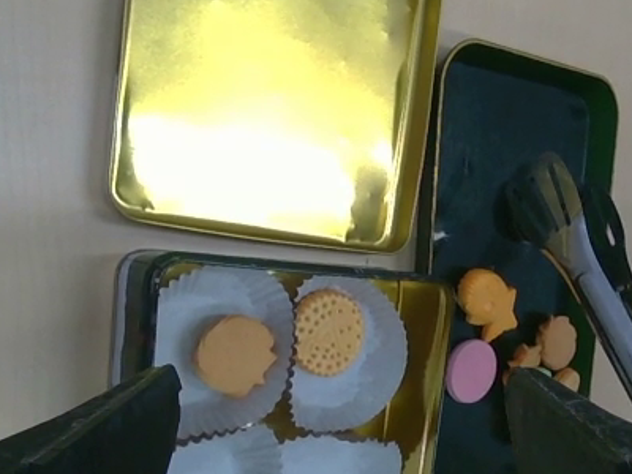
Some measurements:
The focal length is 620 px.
From the camera's view, which side of the pink cookie at (x=473, y=365) faces away from the tan cookie at (x=233, y=357), left or right, so a sideways reach there won't hit the tan cookie at (x=233, y=357)?
Right

Viewed from the camera, which direction does the tan cookie at (x=233, y=357) move if it trades places with the pink cookie at (x=473, y=365): right or left?
Right

